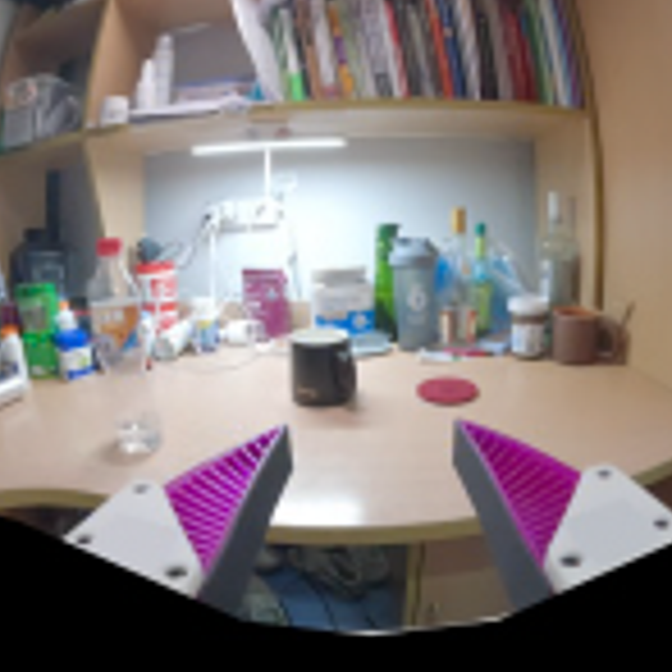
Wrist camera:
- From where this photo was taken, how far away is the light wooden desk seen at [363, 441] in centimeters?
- Approximately 48.0 cm.
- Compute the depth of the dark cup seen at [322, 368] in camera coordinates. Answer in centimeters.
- Approximately 56.5 cm.
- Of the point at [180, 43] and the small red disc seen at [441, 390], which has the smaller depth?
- The small red disc seen at [441, 390].
